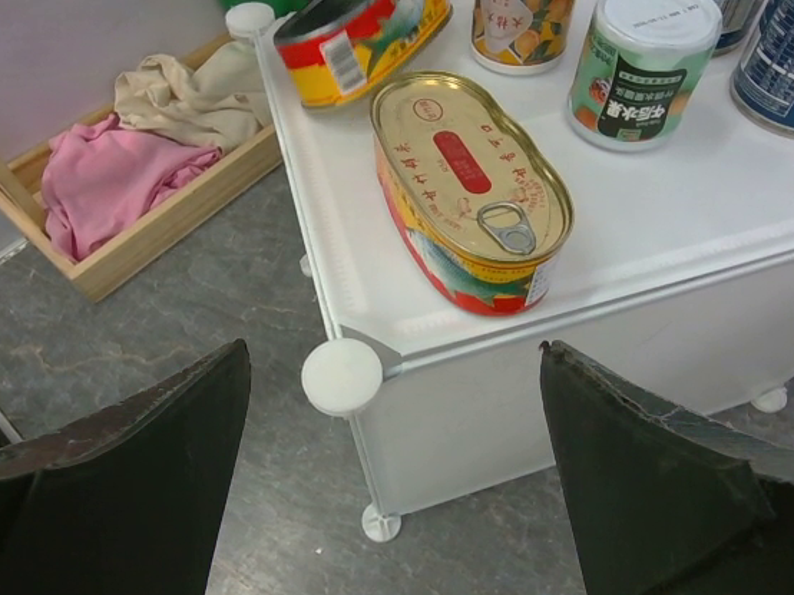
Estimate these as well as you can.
- I want to know the distance between the gripper fingertips and the small green-white can seen at (655, 29).
A: 0.25 m
B: 0.51 m
- A: 0.25 m
- If the gripper were to line up with the red-yellow oval tin seen at (363, 29), would it shift left or right?
A: left
B: right
- A: left
- What forward distance along the gripper's axis separates the fingertips from the red-yellow oval tin seen at (363, 29)?
A: 0.23 m
B: 0.36 m
- A: 0.23 m
